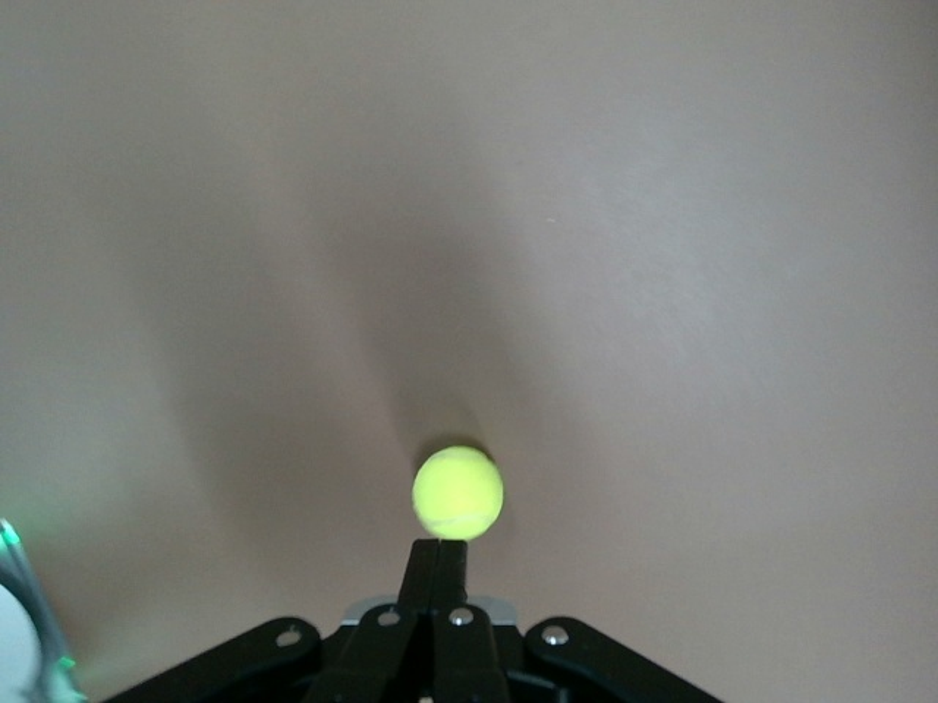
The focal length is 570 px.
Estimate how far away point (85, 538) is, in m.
0.482
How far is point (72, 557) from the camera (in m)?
0.488
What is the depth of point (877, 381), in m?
0.365
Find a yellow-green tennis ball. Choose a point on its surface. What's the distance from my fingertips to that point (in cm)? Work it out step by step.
Where the fingertips would meet: pixel (437, 572), depth ≈ 16.4 cm
Yellow-green tennis ball: pixel (458, 486), depth ≈ 37.0 cm
Forward = object depth - fingertip depth = 37.0 - 16.4 = 20.6 cm
Right of the fingertips ≈ 0.0 cm
Down from the fingertips ≈ 2.2 cm
Total distance = √(forward² + right² + down²) = √(20.6² + 0.0² + 2.2²) = 20.7 cm
